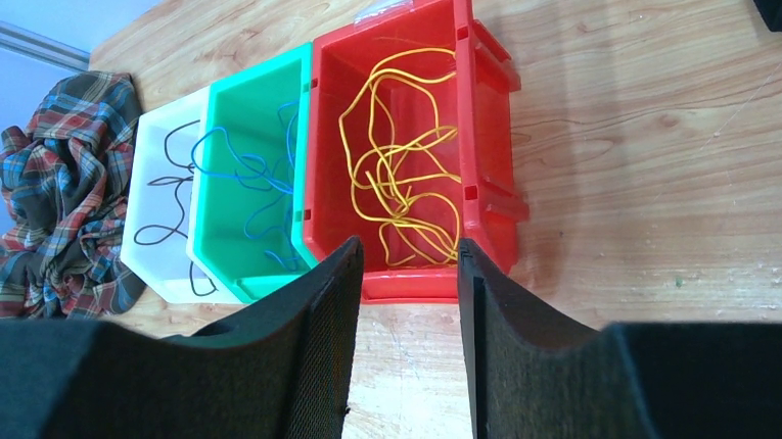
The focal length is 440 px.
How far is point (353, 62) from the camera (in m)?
0.31
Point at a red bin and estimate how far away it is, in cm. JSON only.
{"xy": [434, 22], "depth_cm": 26.6}
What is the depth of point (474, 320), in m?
0.10
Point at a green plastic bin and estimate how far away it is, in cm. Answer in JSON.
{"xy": [250, 94], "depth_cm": 35.8}
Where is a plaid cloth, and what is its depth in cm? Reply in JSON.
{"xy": [64, 157], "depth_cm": 56.8}
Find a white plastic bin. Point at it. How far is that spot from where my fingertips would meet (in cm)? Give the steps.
Where the fingertips would meet: pixel (411, 249), depth ≈ 14.9 cm
White plastic bin: pixel (154, 257), depth ≈ 41.4 cm
Forward = object depth − fingertip depth = 41.4 − 14.9 = 26.5 cm
Right of the fingertips ≈ -25.4 cm
Down from the fingertips ≈ 4.4 cm
Total distance = √(forward² + right² + down²) = √(26.5² + (-25.4)² + 4.4²) = 37.0 cm
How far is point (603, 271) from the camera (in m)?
0.25
